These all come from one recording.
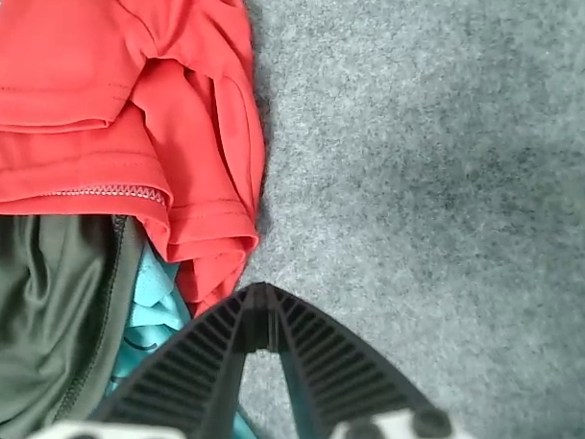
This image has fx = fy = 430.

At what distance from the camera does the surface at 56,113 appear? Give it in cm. About 20.0 cm
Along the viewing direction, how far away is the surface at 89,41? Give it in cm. About 20.2 cm
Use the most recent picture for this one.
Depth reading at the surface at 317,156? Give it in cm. About 21.8 cm
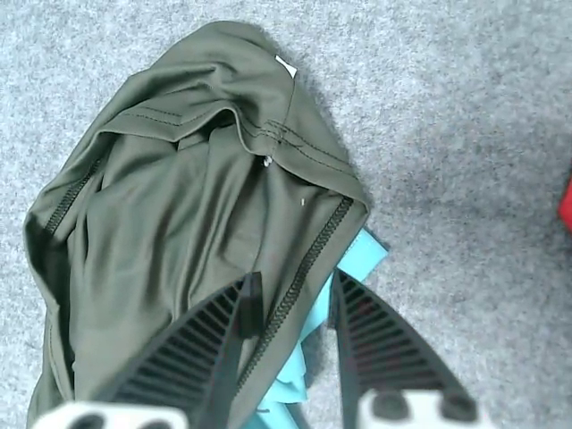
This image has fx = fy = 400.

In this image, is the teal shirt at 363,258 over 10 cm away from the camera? Yep
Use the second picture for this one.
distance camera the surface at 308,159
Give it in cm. About 21.2 cm
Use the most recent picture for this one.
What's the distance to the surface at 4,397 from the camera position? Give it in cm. About 26.8 cm
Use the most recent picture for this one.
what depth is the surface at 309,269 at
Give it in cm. About 21.2 cm
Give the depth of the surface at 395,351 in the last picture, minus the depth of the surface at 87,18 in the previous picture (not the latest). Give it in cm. -11.2 cm
